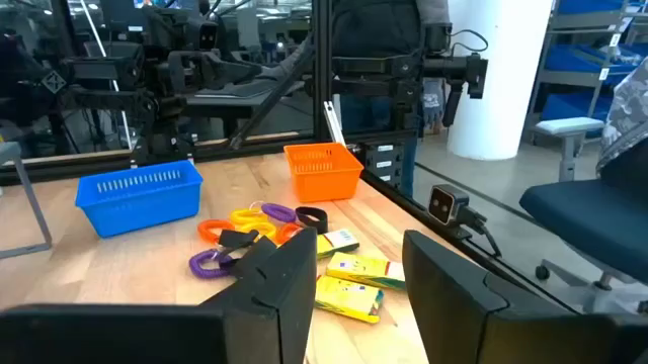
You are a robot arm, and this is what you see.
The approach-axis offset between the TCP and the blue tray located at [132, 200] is 31.6 centimeters.
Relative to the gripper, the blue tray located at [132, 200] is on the left.
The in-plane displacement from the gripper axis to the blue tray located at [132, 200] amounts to 27.9 centimeters to the left and 11.7 centimeters down.
